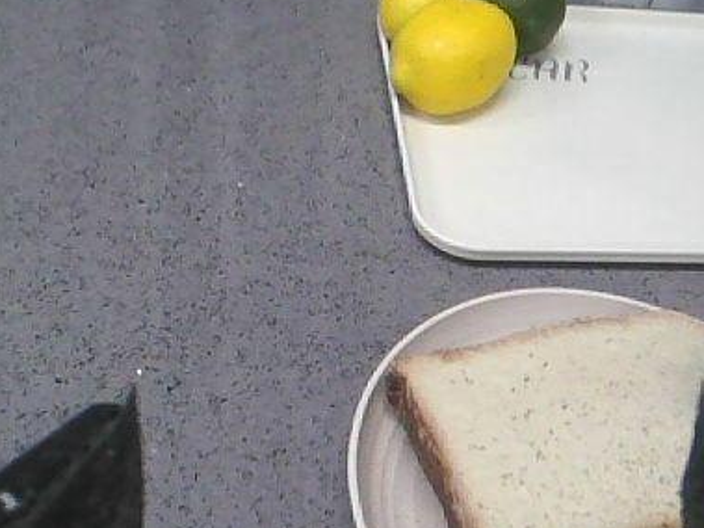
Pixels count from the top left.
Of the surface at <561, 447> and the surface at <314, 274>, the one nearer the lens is the surface at <561, 447>.
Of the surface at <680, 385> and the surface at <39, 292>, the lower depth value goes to the surface at <680, 385>.
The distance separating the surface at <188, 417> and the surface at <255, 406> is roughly 0.03 m.
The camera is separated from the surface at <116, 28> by 0.59 m.
